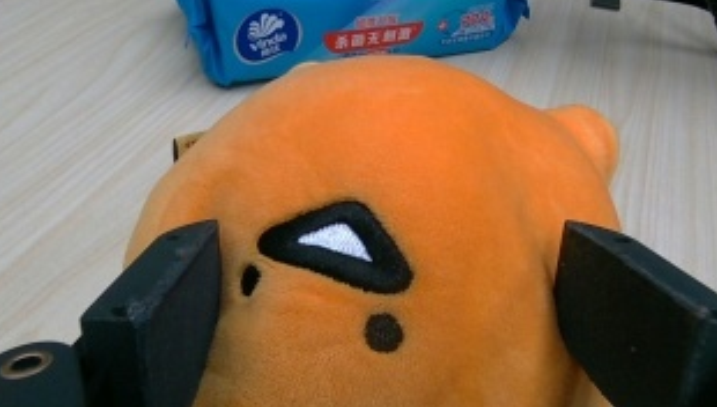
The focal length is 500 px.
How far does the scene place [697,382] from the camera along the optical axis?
66 millimetres

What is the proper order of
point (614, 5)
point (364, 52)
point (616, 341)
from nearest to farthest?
point (616, 341) → point (364, 52) → point (614, 5)

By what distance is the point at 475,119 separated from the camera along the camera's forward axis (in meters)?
0.10

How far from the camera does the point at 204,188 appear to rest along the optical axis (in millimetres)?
98

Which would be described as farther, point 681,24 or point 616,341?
point 681,24

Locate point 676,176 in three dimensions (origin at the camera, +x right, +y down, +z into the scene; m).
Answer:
(0.159, -0.013, 0.254)

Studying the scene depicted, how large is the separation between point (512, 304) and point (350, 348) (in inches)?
1.16

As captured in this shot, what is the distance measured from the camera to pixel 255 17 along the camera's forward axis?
26.3 cm

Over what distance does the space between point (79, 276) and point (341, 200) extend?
0.507 ft

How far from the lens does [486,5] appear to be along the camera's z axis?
309mm

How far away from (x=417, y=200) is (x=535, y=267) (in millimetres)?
27

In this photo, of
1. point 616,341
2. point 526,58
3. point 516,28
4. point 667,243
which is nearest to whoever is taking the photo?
point 616,341

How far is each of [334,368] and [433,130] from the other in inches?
1.78

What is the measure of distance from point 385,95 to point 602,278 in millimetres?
49

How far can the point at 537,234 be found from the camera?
9.7cm

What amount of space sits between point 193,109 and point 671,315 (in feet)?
0.84

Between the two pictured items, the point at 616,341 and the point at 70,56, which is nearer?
the point at 616,341

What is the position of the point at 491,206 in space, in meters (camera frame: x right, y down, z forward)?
(0.024, 0.001, 0.090)

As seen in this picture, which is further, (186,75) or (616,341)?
(186,75)

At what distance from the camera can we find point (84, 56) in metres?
0.31

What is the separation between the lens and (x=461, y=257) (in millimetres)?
86

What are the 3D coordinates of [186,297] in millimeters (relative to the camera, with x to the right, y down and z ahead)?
(-26, 14, 74)

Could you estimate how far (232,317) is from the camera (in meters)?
0.09
